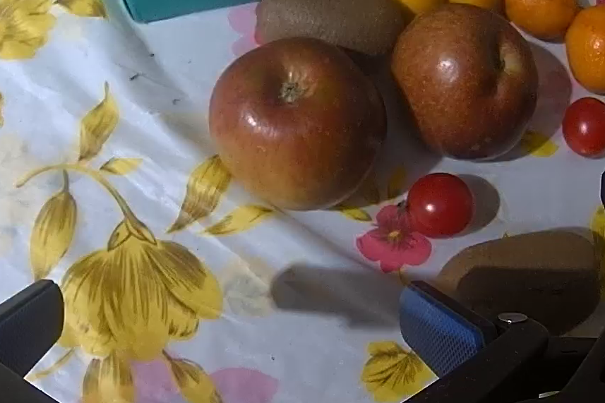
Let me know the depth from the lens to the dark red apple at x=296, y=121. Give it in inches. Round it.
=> About 7 in.
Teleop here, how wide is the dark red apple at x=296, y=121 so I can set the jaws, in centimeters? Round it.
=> About 6 cm.
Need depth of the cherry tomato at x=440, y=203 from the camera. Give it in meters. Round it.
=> About 0.20 m.
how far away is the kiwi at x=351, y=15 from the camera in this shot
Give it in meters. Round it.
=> About 0.22 m.
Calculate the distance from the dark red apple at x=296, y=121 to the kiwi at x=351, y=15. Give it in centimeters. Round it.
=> About 7 cm.
